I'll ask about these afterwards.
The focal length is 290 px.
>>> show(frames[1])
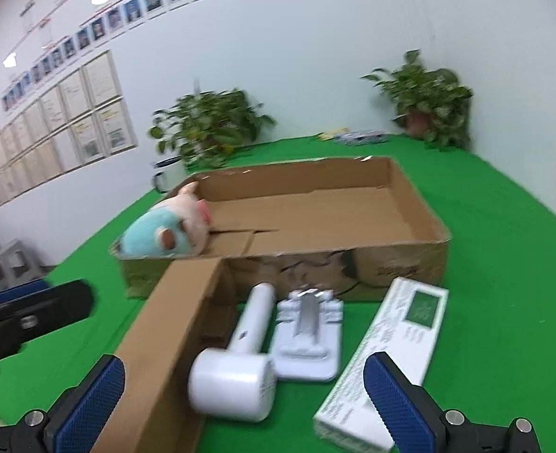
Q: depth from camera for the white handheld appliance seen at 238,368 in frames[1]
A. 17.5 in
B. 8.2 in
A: B. 8.2 in
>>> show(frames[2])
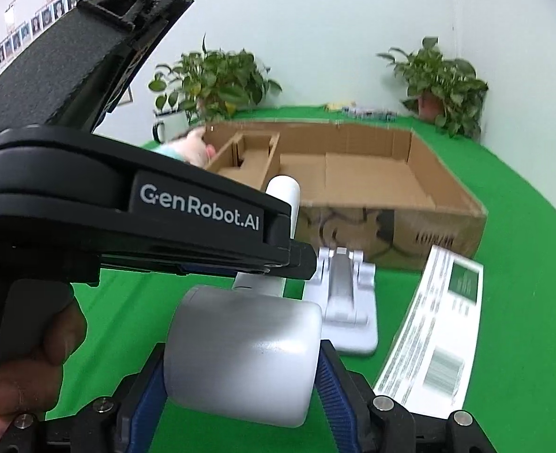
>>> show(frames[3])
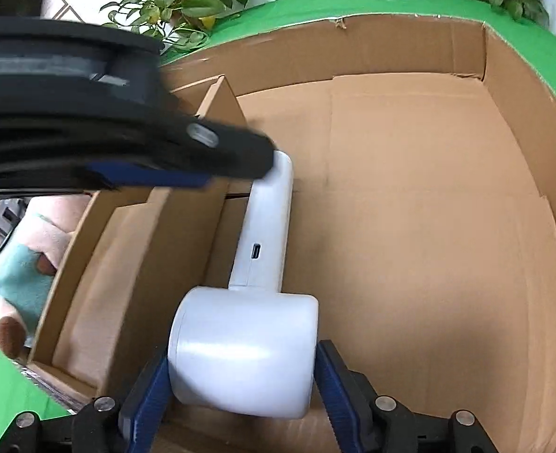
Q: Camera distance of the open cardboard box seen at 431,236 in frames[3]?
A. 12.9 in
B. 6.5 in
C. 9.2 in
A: B. 6.5 in
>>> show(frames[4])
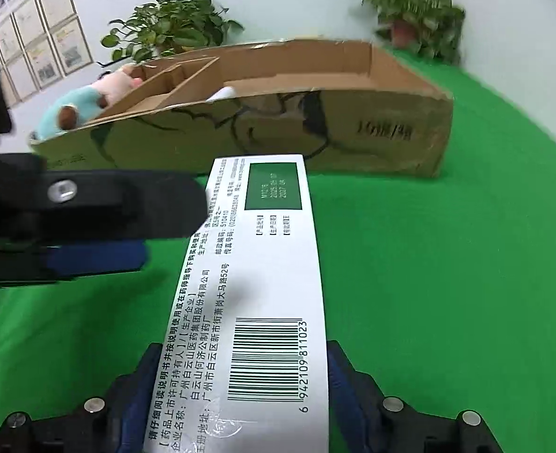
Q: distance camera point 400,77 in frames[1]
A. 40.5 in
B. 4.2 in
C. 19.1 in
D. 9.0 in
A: A. 40.5 in
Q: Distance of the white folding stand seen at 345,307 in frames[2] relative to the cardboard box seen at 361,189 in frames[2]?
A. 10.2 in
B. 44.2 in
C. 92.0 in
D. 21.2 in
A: A. 10.2 in
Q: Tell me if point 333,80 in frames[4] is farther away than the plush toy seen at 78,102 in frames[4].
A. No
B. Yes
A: B. Yes
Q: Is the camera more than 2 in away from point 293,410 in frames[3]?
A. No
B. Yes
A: B. Yes
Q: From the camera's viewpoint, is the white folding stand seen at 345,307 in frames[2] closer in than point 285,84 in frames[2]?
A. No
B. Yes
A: B. Yes
